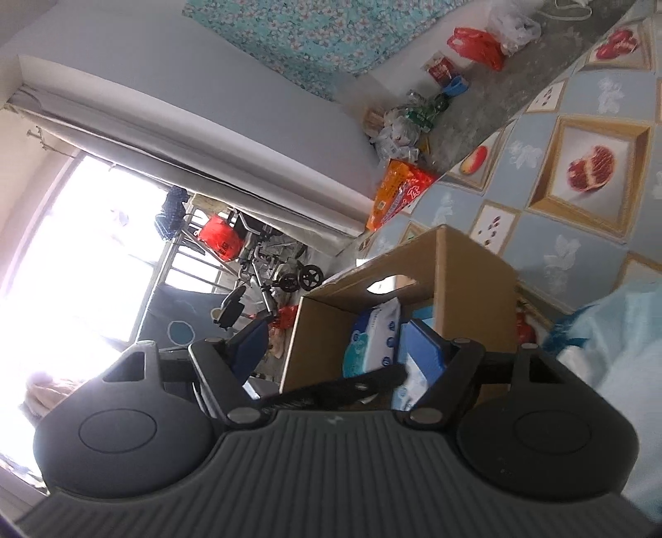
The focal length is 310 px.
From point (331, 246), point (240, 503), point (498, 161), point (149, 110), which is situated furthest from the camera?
point (331, 246)

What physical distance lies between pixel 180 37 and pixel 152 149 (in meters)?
0.79

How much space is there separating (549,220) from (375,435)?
0.36m

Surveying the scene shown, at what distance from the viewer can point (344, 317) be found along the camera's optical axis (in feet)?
1.64

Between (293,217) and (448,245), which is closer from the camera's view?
(448,245)

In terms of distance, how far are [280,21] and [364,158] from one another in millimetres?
1050

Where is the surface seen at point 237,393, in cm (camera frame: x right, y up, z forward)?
(-2.3, -3.2, 6.4)

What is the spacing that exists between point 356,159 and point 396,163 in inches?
13.10

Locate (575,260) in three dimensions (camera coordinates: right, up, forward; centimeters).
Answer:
(25.4, -0.5, 25.9)

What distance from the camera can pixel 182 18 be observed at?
1.44m

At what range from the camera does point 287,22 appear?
1.44 meters

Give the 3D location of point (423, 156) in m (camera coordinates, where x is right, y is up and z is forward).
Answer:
(0.467, 0.541, 1.586)

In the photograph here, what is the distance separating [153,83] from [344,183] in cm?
132.9

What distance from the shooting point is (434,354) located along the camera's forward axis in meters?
0.09

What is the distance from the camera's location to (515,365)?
72mm

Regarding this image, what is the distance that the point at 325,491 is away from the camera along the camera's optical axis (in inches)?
1.51

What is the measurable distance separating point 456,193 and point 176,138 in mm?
1763

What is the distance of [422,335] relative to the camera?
0.342 feet

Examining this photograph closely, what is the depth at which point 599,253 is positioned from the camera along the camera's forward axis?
0.765 feet

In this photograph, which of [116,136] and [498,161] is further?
[116,136]

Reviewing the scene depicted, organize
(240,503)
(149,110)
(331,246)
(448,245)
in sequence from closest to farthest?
(240,503) < (448,245) < (149,110) < (331,246)

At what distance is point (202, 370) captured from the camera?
7.2cm

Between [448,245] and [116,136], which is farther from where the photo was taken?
[116,136]
